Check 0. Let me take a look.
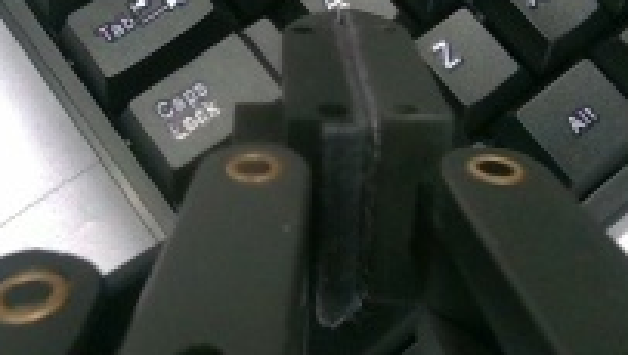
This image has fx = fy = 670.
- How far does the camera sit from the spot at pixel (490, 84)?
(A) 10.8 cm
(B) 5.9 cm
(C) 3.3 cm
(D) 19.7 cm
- (A)
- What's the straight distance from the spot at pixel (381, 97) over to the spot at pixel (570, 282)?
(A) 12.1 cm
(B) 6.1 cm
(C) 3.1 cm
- (C)
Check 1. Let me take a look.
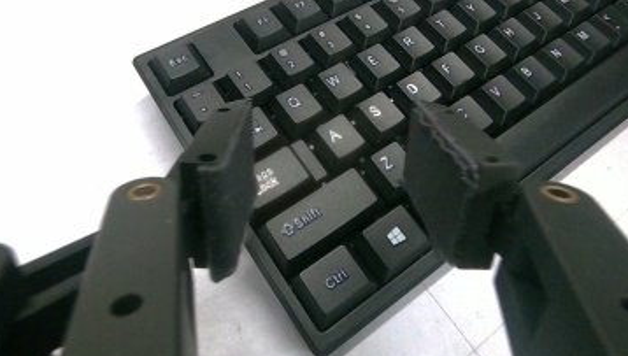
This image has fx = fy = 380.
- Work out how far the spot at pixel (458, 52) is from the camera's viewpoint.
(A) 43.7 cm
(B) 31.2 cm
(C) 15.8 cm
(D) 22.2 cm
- (C)
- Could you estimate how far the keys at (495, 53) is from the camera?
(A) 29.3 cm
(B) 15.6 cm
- (B)
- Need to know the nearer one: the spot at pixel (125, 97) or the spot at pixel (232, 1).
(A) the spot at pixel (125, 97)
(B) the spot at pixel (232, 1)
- (A)
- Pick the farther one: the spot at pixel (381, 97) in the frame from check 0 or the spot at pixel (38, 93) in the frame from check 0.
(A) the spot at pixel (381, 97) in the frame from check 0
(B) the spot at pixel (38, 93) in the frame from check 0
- (B)
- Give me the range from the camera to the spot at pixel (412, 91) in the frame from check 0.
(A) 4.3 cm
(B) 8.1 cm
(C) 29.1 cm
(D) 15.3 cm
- (B)
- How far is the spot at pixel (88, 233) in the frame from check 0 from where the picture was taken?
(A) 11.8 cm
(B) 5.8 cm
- (A)
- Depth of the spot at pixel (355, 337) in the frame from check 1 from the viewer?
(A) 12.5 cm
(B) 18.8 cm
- (A)
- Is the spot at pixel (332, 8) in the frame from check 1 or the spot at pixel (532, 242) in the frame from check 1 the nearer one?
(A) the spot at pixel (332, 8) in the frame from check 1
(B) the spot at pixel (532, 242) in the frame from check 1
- (B)
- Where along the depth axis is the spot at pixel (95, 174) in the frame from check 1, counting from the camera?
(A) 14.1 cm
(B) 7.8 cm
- (A)
